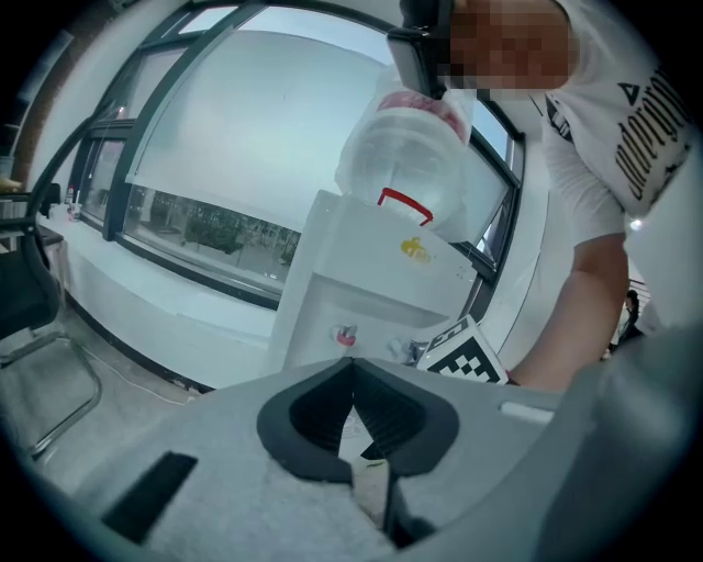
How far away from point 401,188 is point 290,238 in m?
0.647

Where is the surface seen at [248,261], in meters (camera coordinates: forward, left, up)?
(0.797, 0.512, 0.080)

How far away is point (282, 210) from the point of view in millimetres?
738

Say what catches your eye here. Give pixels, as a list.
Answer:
- upturned water bottle [403, 165]
- dispenser [361, 274]

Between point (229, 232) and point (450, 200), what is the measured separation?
3.039 ft

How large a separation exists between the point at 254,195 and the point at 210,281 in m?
0.453

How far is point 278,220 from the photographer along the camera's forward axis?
74.5cm

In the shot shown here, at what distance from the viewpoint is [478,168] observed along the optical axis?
0.897 meters

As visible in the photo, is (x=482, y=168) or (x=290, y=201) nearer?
(x=290, y=201)

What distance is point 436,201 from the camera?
28.1 centimetres

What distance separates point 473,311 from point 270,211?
1.461 meters

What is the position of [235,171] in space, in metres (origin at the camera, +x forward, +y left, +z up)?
(0.640, 0.539, 0.509)

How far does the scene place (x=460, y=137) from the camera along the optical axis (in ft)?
0.752

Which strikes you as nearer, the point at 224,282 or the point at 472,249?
the point at 224,282

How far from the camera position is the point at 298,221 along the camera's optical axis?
0.765 m

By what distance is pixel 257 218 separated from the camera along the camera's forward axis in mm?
737

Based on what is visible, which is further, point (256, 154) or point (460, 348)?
point (256, 154)

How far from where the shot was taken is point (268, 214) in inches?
28.70
